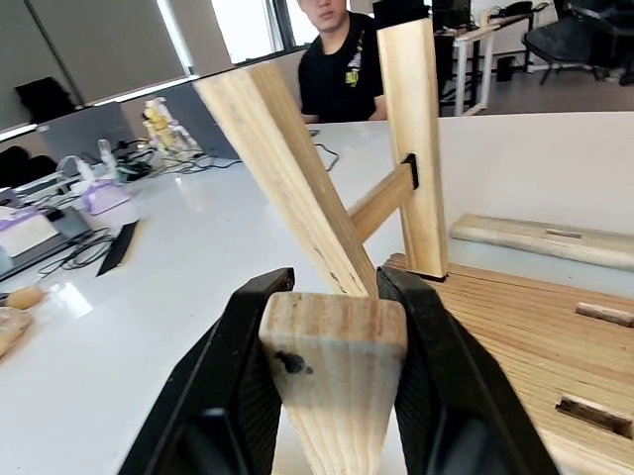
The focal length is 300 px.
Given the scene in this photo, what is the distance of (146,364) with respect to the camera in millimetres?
320

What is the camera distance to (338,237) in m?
0.17

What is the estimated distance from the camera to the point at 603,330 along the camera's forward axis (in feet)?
0.71

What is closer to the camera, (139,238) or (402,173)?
(402,173)

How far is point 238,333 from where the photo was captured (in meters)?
0.06

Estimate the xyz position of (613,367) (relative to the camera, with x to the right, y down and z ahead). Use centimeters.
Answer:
(18.6, 7.2, 19.4)

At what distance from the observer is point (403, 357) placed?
6.4cm

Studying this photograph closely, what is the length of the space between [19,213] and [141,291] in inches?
18.39

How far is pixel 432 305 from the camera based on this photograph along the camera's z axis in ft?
0.23

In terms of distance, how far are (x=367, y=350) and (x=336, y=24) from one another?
1316mm

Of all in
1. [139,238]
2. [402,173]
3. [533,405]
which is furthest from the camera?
[139,238]

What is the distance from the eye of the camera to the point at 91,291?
1.549ft

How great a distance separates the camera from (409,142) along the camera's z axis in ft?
0.81

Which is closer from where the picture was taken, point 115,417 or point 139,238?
point 115,417

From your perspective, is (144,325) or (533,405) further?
(144,325)

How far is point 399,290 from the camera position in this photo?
7.7 centimetres

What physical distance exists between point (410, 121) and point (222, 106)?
0.16m

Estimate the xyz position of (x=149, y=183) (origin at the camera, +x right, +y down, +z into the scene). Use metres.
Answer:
(-0.547, -0.226, 0.925)

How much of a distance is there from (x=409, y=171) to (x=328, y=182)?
0.370 feet

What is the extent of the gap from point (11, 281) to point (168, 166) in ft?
2.00

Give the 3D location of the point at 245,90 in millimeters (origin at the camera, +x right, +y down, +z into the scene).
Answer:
(-35, -71, 129)

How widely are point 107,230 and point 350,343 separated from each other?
0.80 m

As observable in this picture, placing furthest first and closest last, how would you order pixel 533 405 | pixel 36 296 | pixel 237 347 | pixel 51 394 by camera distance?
1. pixel 36 296
2. pixel 51 394
3. pixel 533 405
4. pixel 237 347
